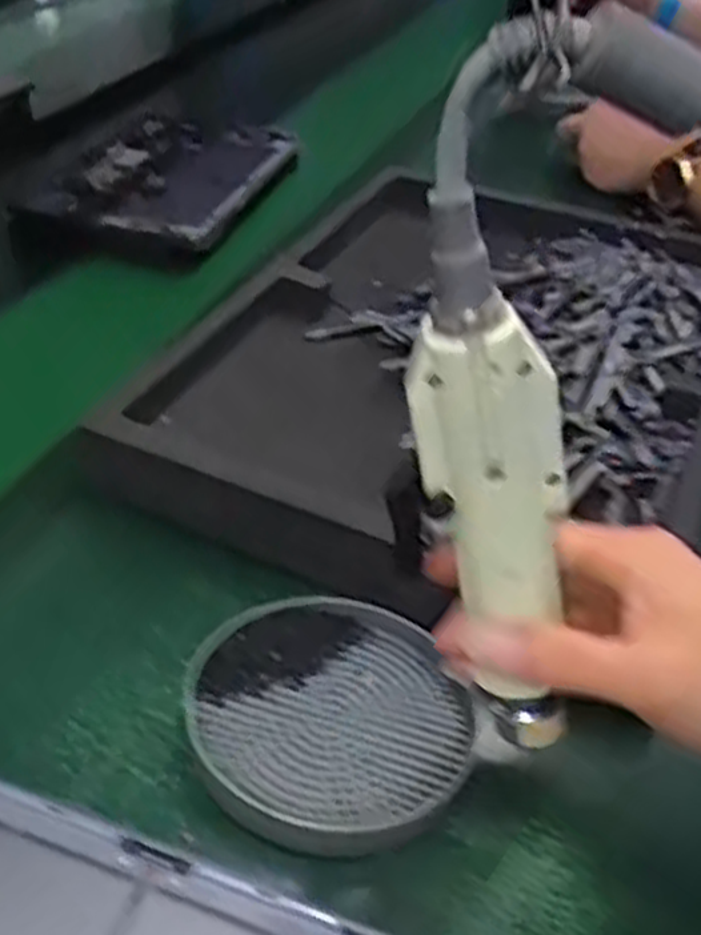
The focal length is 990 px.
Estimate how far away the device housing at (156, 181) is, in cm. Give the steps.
Opposite edges: (14, 208), (297, 141)
Real span ≈ 24.7 cm
Span in pixels = sqrt((297 - 14)^2 + (208 - 141)^2) = 291 px
Depth = focal length * real span / span in pixels = 990 * 24.7 / 291 = 84.0 cm
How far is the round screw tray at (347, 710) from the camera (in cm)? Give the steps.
Opposite edges: (184, 723), (476, 723)
Real span ≈ 11.9 cm
Span in pixels = 476 - 184 = 292 px
Depth = focal length * real span / span in pixels = 990 * 11.9 / 292 = 40.3 cm
